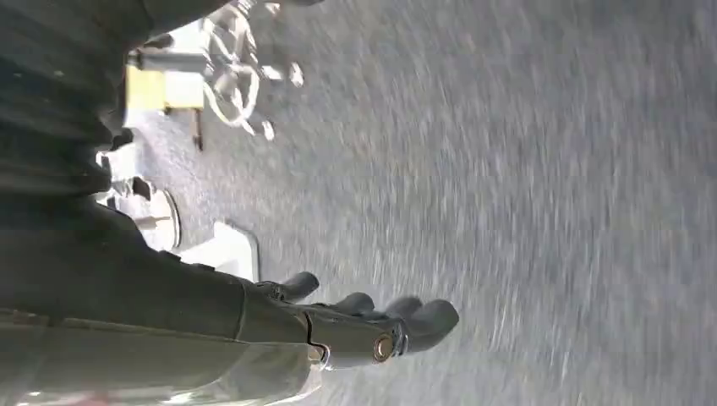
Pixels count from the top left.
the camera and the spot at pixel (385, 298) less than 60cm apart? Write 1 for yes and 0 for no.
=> 0
